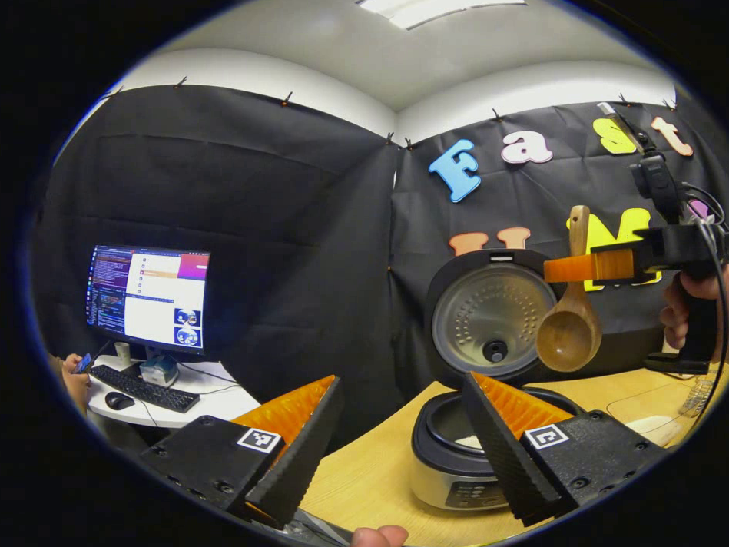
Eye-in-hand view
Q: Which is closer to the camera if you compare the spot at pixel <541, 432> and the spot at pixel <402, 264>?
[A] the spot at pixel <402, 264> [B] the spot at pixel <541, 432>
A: B
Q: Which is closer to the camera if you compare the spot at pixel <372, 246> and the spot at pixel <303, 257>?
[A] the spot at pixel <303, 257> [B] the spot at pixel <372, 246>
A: A
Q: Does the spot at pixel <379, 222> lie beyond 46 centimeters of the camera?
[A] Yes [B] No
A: A
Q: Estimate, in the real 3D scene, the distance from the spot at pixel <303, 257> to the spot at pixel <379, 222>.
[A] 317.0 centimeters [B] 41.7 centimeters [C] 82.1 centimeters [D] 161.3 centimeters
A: B
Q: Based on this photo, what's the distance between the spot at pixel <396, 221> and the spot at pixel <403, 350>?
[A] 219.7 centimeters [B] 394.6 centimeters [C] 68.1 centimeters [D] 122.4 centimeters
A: C
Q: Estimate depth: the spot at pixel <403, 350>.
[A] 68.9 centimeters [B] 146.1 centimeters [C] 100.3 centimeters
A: C
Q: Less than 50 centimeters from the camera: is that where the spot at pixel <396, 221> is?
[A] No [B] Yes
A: A
